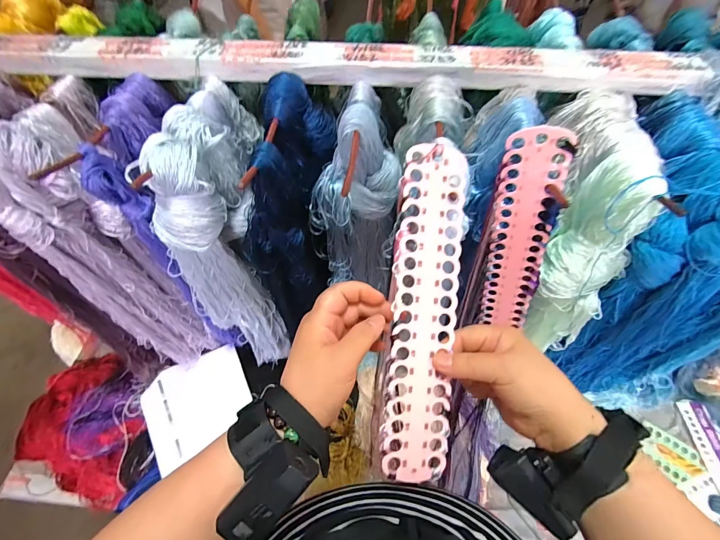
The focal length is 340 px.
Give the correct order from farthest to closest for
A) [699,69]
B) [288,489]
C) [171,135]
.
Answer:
[699,69], [171,135], [288,489]

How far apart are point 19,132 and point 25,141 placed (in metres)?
0.01

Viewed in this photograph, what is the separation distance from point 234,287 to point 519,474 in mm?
422

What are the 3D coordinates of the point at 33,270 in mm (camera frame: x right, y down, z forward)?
(-499, 1, 523)

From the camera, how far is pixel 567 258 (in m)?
0.43

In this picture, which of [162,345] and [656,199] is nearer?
[656,199]

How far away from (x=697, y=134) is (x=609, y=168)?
4.86 inches

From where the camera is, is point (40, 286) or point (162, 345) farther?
point (162, 345)

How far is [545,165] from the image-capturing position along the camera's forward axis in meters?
0.33

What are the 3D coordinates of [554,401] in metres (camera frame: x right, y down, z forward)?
(0.151, 0.101, 0.265)

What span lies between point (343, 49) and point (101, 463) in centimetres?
90.1

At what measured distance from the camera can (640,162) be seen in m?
0.37

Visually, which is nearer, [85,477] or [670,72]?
[670,72]

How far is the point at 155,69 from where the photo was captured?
18.34 inches

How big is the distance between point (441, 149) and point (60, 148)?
46.4cm

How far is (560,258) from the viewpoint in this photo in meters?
0.44

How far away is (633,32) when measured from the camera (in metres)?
0.51

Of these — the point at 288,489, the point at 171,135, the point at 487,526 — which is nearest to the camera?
the point at 288,489

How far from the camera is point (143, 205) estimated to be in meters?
0.46

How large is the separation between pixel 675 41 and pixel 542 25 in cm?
21.4

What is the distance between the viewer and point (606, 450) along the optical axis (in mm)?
246

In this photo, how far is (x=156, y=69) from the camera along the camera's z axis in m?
0.47

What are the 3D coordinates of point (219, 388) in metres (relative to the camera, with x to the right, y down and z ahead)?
(-0.329, 0.277, 0.802)
